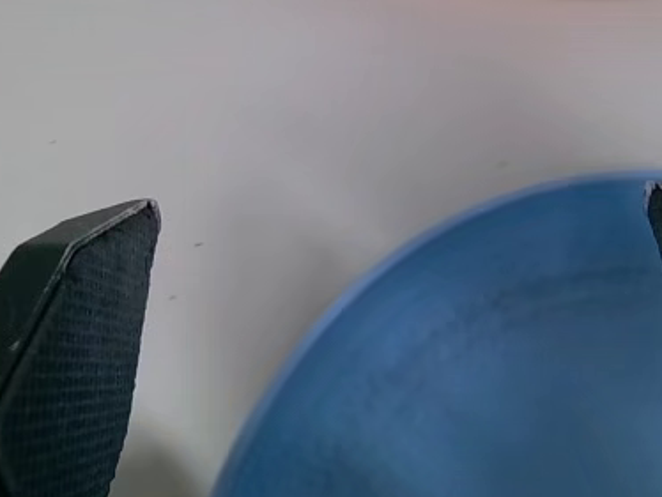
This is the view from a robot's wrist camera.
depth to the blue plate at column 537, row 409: 14.8 centimetres
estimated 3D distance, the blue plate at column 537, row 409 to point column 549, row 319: 1.9 centimetres
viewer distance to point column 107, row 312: 8.2 centimetres
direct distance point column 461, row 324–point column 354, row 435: 3.2 centimetres
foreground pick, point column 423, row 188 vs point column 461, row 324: point column 461, row 324
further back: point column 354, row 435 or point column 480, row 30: point column 480, row 30
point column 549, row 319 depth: 15.4 centimetres
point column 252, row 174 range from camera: 18.1 centimetres
